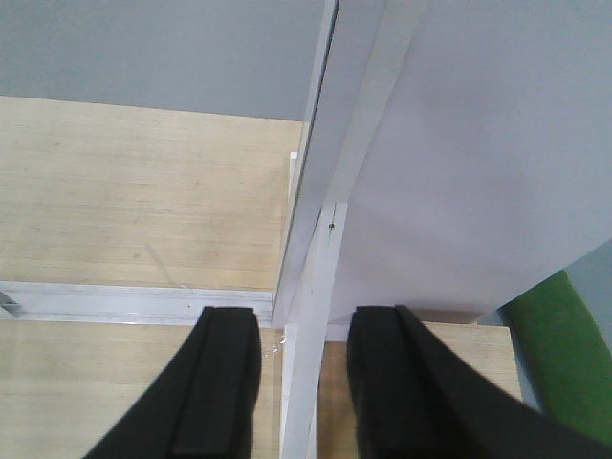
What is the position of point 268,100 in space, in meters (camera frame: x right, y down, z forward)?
(-0.115, -0.334, 1.399)

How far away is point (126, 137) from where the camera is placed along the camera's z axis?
3.925 feet

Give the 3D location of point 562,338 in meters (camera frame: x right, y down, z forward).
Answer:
(0.551, 0.270, 1.032)

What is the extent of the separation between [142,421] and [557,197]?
568mm

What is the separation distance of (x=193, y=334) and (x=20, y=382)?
1011mm

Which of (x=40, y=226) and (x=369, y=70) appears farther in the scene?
(x=40, y=226)

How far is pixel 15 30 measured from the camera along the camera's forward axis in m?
1.119

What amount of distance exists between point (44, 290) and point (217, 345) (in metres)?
1.034

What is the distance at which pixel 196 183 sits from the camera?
116.3 cm

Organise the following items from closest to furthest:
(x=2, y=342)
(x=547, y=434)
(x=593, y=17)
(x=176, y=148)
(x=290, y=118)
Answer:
(x=547, y=434)
(x=593, y=17)
(x=2, y=342)
(x=176, y=148)
(x=290, y=118)

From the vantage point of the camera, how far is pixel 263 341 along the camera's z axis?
3.278 ft

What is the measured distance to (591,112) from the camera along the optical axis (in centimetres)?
41.9

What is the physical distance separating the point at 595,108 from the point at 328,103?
23.4 centimetres

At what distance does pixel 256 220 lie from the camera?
113.7 cm

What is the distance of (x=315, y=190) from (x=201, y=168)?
742mm

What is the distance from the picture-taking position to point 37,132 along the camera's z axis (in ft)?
3.823

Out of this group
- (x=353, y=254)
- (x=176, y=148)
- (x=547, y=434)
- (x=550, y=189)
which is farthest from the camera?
(x=176, y=148)

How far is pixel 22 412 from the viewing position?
35.06 inches

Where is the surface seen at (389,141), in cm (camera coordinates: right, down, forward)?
(7.8, -6.9, 44.5)

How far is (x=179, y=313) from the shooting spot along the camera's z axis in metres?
0.996

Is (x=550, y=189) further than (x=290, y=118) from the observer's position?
No

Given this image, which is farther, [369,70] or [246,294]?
[246,294]

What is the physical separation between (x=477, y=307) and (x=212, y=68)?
846 millimetres
